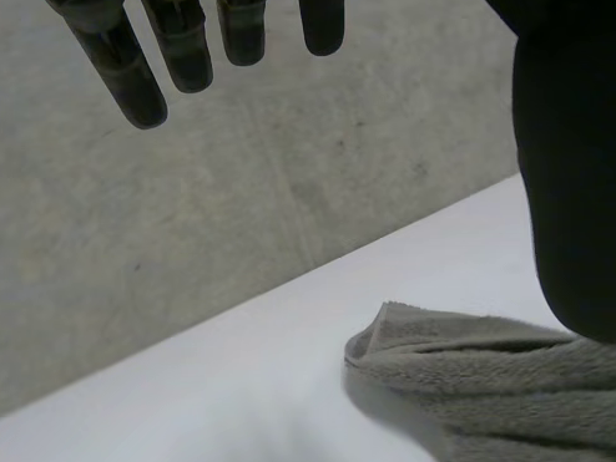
(1) Not the pixel distance, the real one: how far is the spot at x=232, y=404 from the spot at x=445, y=218?
Solution: 41.6 centimetres
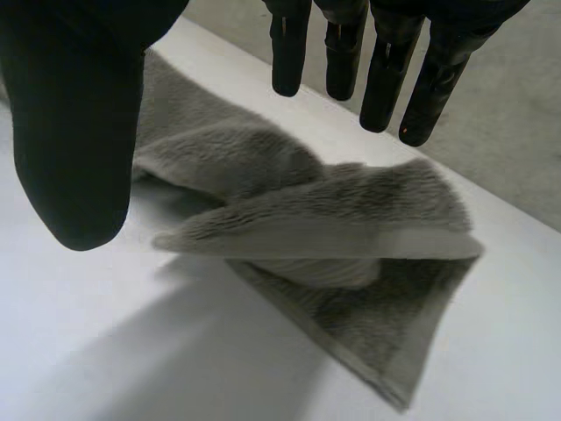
(2) Not the pixel distance, the real one: how far is the spot at x=230, y=359 from the spot at x=155, y=331?
Solution: 5.6 centimetres
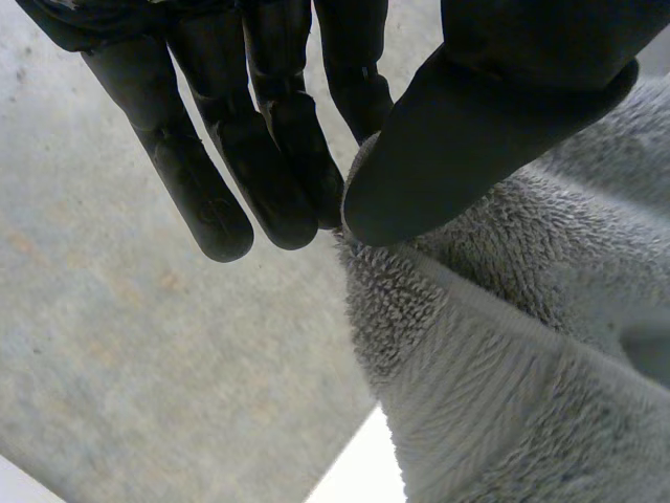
(3) Not the pixel distance, the real one: how far is the spot at x=150, y=440 from the spot at x=128, y=351?
Solution: 13.9 centimetres
